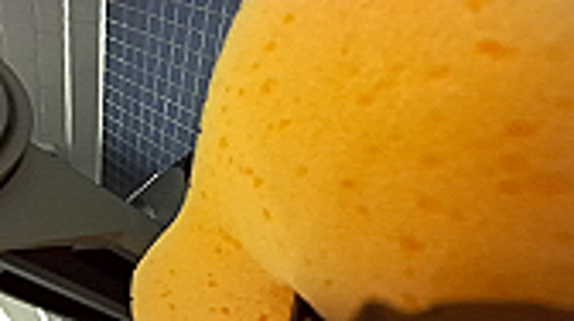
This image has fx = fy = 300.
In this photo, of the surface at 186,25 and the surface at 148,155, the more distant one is the surface at 148,155.
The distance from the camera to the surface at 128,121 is 95.6 cm.
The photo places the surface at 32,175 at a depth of 21.2 cm.
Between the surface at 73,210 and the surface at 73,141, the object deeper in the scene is the surface at 73,141.
